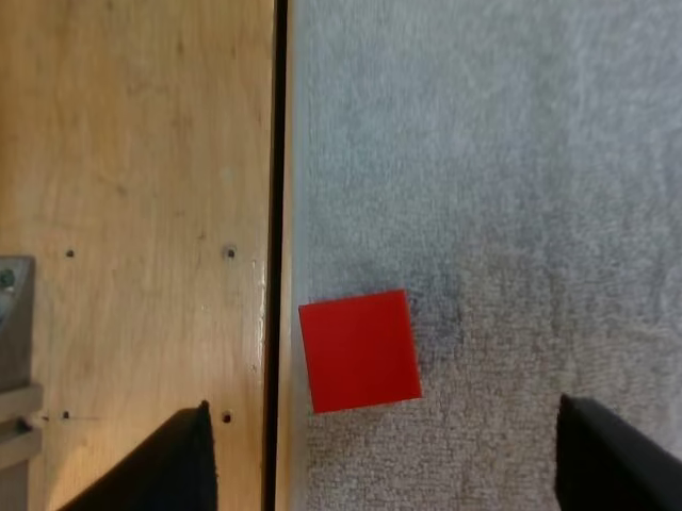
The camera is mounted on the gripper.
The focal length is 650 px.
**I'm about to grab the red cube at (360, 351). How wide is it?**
About 0.039 m.

